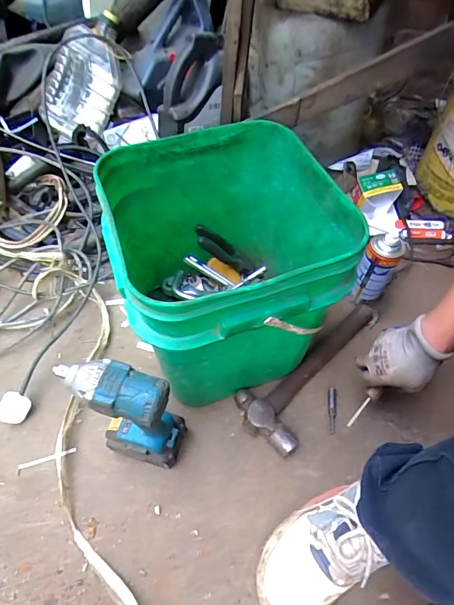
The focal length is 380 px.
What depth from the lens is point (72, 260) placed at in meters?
0.850

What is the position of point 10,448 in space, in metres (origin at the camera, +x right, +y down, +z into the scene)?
(-0.364, 0.245, 0.648)

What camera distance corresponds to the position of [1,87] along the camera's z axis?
2.551 ft

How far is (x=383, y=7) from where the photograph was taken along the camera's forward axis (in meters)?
0.600

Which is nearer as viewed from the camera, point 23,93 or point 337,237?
point 337,237

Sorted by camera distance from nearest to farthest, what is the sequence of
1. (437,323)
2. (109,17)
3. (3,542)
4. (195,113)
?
(437,323)
(3,542)
(109,17)
(195,113)

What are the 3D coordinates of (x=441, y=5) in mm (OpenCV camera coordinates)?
(382, -530, 687)

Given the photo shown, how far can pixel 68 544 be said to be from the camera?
0.575 metres

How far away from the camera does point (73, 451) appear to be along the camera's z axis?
2.144 ft

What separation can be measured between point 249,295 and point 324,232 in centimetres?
19.7

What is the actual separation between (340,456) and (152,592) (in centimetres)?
35.5

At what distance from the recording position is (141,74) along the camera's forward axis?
2.539 feet

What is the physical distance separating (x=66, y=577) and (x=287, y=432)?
0.389 m

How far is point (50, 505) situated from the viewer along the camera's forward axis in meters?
0.604

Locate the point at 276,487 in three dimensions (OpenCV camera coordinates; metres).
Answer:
(0.082, 0.304, 0.632)

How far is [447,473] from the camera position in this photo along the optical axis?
0.824 ft

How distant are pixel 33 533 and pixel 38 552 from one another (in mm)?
28

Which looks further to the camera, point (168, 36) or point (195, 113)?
point (195, 113)

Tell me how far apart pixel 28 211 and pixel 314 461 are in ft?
2.492

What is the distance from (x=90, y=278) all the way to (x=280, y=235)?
0.407 m

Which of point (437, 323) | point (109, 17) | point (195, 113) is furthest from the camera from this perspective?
point (195, 113)

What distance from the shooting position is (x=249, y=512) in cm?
61.4

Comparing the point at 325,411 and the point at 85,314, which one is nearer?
the point at 325,411
